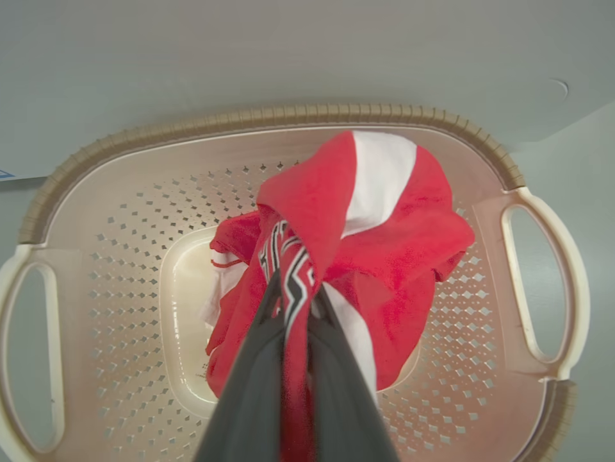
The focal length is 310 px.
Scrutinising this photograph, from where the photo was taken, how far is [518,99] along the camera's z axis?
280 mm

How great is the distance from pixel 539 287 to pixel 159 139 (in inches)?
16.72

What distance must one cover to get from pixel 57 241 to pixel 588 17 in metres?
0.333

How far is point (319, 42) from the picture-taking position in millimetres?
179

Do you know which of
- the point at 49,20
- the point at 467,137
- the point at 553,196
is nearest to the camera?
the point at 49,20

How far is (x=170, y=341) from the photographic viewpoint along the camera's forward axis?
0.868 ft

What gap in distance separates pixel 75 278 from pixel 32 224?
43mm

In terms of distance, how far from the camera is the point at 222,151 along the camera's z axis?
21.0cm

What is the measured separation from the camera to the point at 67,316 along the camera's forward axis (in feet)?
0.576

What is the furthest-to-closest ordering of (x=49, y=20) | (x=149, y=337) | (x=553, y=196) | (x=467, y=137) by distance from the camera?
1. (x=553, y=196)
2. (x=149, y=337)
3. (x=467, y=137)
4. (x=49, y=20)

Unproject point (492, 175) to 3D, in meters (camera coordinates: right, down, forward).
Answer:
(0.116, -0.035, 0.198)

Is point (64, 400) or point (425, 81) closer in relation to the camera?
point (64, 400)

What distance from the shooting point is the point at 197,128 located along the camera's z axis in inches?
7.25

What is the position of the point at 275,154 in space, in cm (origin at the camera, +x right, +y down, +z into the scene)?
(-2.2, -5.3, 22.2)

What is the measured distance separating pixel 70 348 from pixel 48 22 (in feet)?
0.555

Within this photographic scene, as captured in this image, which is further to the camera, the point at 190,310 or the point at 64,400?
the point at 190,310

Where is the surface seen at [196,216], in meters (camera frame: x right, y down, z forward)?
(-0.096, -0.012, 0.273)

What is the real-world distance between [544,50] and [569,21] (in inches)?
1.11

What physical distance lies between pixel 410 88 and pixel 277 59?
109 mm

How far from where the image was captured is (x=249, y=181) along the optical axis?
25.0cm

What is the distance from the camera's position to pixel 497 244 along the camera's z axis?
0.207m

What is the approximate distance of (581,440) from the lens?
34.6 centimetres
